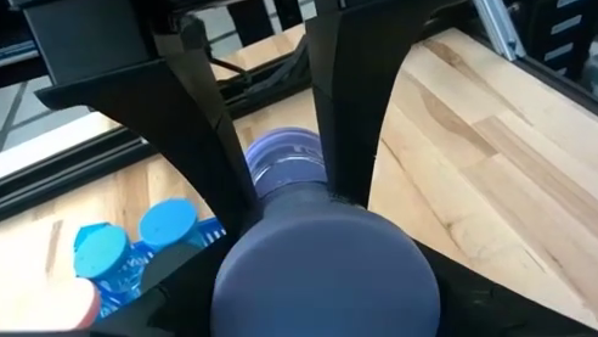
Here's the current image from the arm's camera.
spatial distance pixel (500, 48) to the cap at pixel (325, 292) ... 49.7 cm
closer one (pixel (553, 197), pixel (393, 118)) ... Pixel (553, 197)
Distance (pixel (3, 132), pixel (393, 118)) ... 294.5 cm
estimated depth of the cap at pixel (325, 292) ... 7.1 cm
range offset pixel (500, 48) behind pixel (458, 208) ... 12.9 cm
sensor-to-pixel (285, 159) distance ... 12.5 cm
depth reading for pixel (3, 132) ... 251.7 cm
